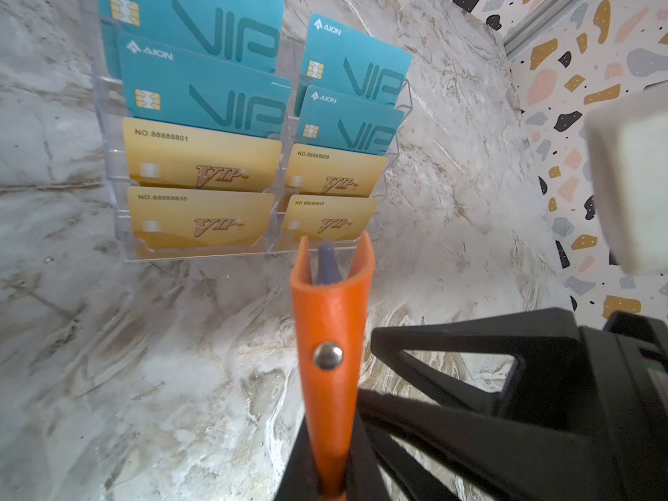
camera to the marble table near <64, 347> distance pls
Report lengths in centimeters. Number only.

16.1

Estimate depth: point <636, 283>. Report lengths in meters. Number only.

0.499

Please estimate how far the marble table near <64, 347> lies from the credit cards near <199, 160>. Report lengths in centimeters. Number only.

13.0

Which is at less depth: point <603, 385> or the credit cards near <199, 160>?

point <603, 385>

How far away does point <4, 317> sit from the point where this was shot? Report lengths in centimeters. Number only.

15.2

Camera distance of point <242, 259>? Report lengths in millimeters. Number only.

227

